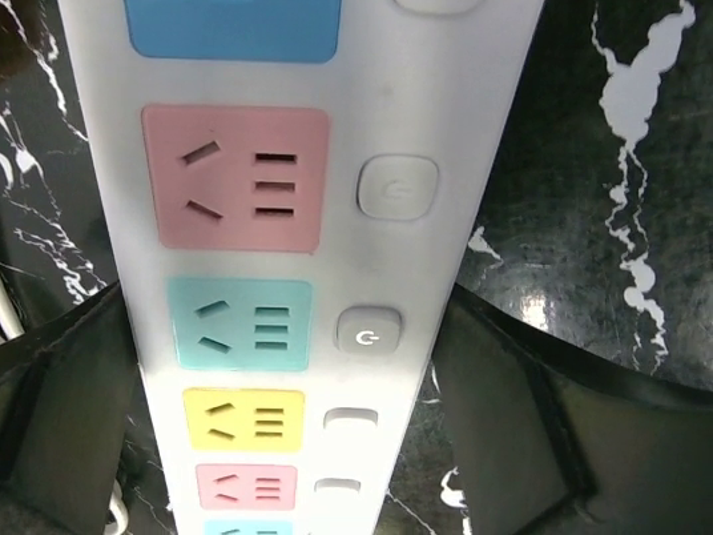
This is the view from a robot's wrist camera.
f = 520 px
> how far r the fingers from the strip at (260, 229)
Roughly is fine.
5cm
